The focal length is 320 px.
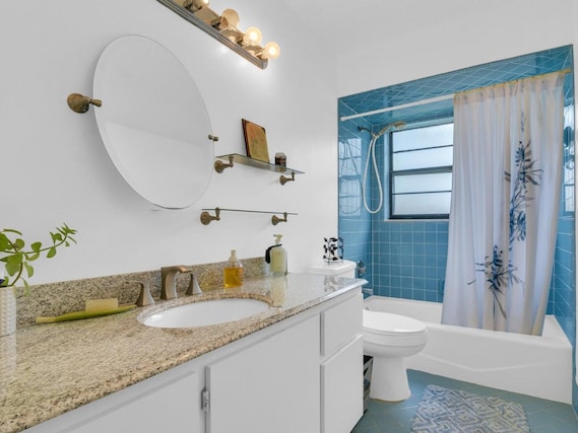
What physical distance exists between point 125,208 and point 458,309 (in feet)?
7.74

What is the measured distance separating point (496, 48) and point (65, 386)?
2670 mm

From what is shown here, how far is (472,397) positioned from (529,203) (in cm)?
133

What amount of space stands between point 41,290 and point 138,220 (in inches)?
14.6

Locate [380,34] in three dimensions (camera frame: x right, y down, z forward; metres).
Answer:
(0.70, -1.39, 2.38)

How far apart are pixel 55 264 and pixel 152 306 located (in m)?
0.31

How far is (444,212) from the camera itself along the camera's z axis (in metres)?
3.03

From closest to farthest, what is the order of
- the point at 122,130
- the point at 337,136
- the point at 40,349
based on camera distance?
the point at 40,349
the point at 122,130
the point at 337,136

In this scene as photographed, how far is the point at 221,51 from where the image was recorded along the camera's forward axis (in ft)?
5.22

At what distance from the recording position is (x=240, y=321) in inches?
35.8

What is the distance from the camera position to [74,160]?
1.03 m

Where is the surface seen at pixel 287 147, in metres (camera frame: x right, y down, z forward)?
(0.00, -0.45, 2.06)

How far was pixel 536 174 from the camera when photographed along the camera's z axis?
6.90ft

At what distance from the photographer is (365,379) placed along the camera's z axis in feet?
6.01

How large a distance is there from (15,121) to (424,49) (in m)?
2.43

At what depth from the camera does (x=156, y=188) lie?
1.25 m

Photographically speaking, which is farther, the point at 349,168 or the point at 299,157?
the point at 349,168

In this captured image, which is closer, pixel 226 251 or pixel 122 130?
pixel 122 130

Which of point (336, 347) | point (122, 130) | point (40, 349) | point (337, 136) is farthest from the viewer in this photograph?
point (337, 136)

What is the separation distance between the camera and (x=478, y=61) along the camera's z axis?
2067 millimetres

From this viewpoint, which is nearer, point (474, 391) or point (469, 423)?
point (469, 423)

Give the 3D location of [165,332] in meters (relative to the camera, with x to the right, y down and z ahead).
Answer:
(-0.32, 0.30, 0.84)

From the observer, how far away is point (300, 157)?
2.17 metres
